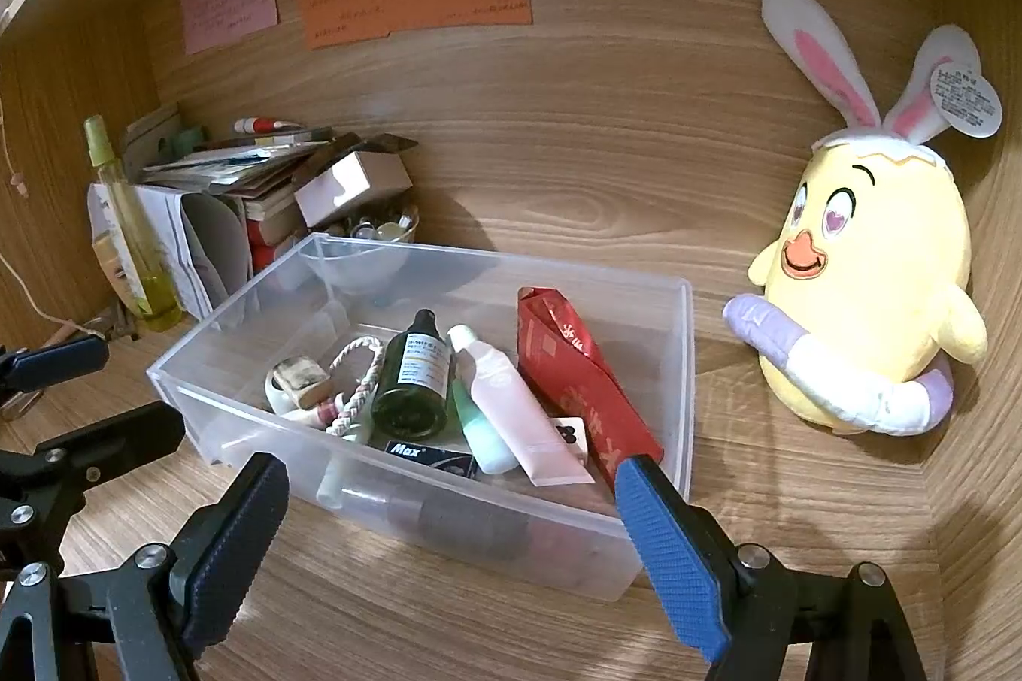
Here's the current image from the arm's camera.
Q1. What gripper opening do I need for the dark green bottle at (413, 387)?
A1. around 36 mm

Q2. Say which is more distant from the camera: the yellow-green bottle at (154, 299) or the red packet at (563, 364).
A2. the yellow-green bottle

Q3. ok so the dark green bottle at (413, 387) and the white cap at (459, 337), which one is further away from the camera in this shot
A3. the white cap

